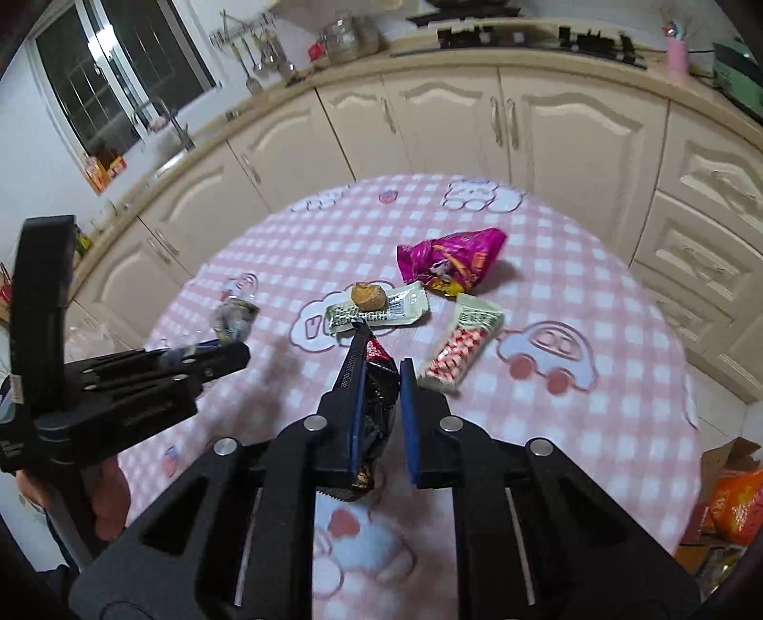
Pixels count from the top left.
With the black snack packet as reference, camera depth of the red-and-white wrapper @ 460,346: farther.
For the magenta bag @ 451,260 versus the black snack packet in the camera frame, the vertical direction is up.
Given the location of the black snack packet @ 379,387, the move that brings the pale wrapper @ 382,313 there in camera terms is 0.000 m left, 0.024 m down and 0.094 m back.
